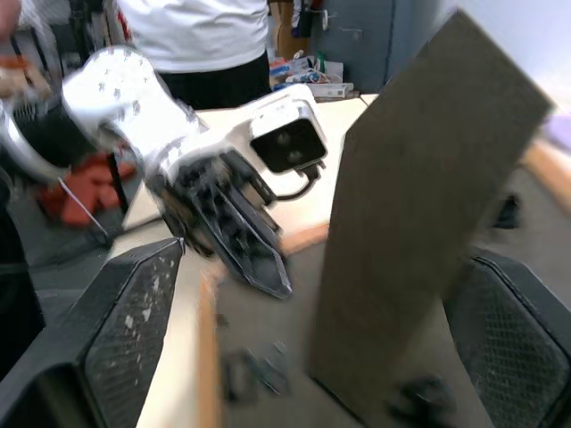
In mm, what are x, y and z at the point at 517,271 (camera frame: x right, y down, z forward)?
(48, 12, 71)

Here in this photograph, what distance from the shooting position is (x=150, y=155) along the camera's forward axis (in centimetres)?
24.4

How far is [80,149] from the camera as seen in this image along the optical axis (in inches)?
10.84

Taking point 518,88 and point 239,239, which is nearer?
point 518,88

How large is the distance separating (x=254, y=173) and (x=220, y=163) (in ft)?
0.07

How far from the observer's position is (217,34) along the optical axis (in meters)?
0.80

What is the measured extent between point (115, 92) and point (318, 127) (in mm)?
146

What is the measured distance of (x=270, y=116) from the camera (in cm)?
21.2

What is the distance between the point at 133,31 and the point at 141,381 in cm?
91.1

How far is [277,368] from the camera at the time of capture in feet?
0.60

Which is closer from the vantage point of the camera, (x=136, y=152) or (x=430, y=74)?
(x=430, y=74)

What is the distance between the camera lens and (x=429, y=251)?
0.290 feet

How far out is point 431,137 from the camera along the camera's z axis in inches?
3.27

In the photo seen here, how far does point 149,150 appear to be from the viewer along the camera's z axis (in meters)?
0.24

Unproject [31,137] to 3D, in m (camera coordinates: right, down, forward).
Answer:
(-0.191, -0.058, 0.267)

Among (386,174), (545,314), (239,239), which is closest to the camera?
(545,314)

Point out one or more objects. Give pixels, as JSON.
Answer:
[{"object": "stand", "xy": [419, 205]}]

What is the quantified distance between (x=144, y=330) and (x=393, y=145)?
72mm
